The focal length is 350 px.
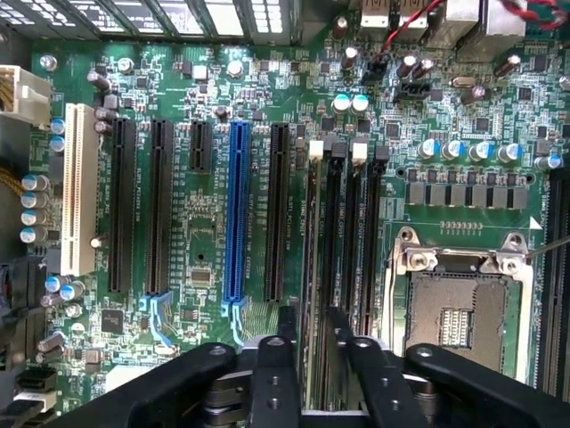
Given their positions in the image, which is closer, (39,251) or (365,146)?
(365,146)

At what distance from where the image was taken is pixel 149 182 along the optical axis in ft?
0.602

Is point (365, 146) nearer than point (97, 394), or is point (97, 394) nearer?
point (365, 146)

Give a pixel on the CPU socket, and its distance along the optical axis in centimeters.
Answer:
(459, 303), 18.0 centimeters

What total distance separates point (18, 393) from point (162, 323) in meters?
0.085

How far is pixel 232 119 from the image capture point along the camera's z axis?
0.604 ft

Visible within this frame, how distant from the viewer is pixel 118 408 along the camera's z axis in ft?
0.244

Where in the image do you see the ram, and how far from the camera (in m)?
(311, 267), 0.182 m

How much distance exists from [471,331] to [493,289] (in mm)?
25

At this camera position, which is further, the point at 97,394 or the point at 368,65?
the point at 97,394

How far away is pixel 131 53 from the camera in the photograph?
18.4 centimetres

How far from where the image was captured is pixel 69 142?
0.562 feet

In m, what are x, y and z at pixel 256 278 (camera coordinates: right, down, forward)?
(-0.015, 0.032, 0.186)

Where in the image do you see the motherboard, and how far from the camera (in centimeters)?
(204, 249), 18.6 centimeters

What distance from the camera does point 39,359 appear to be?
0.178 meters

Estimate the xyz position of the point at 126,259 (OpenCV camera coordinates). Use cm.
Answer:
(-8.3, 2.2, 18.3)

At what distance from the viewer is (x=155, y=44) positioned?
0.184 m

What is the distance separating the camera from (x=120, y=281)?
178 mm

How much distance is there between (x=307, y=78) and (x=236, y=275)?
0.108 metres

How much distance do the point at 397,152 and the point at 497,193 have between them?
0.053 metres
